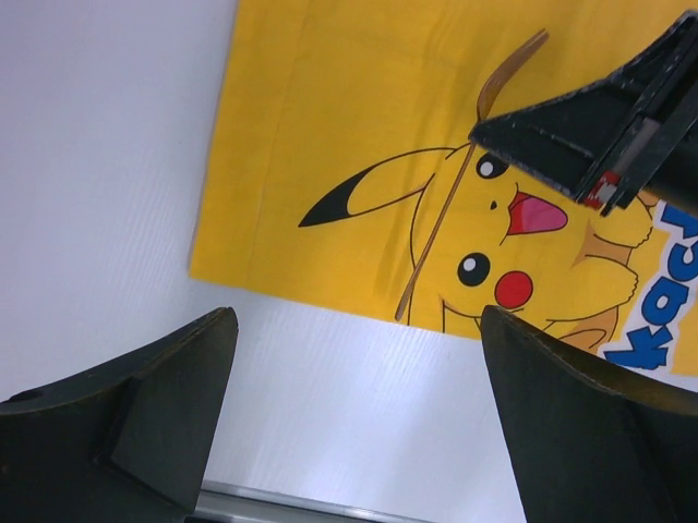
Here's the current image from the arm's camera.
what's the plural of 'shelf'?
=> The plural of 'shelf' is 'shelves'.
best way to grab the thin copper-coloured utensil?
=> Pinch it gently across the handle.
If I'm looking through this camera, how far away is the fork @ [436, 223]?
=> The camera is 34.4 cm from the fork @ [436, 223].
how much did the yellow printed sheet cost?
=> Can't tell from a photo.
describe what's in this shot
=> A black gripper is at a thin copper-coloured utensil over a yellow cartoon-print sheet on a white surface, with two dark jaws in the foreground.
